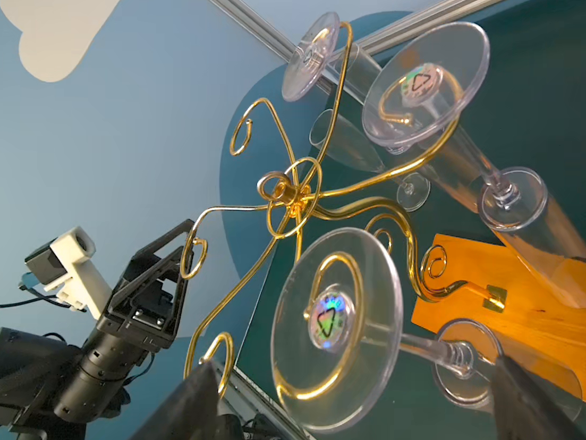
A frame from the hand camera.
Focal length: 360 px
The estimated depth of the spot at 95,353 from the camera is 16.4 in.
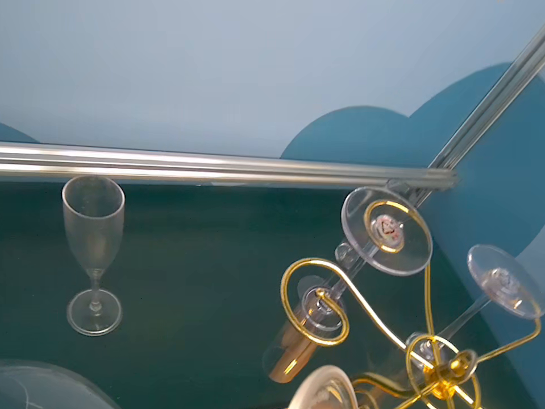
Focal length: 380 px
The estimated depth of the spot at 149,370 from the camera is 18.6 in.
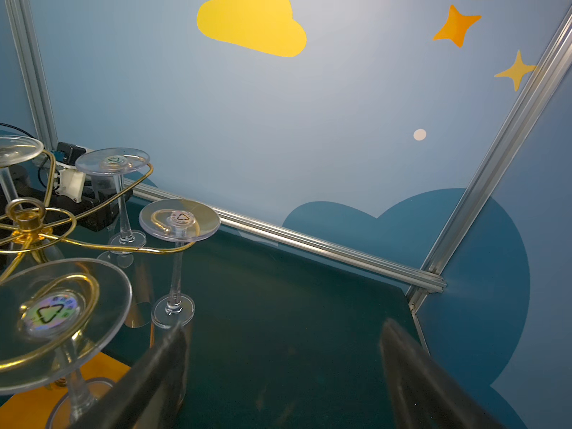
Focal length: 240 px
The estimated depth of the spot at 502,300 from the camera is 18.9 in.
